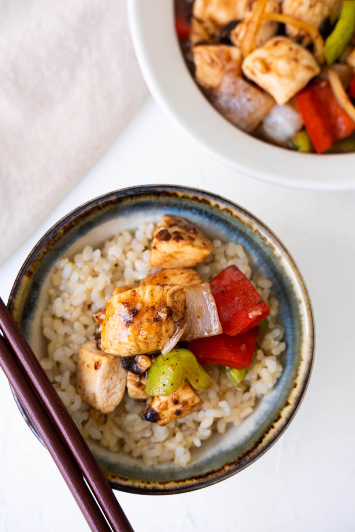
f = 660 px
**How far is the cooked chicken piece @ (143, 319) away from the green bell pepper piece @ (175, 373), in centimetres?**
2.6 centimetres

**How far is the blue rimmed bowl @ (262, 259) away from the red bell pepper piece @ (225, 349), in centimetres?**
4.8 centimetres

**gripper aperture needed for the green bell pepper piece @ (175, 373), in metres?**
0.024 metres

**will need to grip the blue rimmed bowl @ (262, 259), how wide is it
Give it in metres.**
0.136 metres

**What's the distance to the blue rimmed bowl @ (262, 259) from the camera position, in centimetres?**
30.8 centimetres

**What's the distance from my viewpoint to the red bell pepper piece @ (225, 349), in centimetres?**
28.8 centimetres

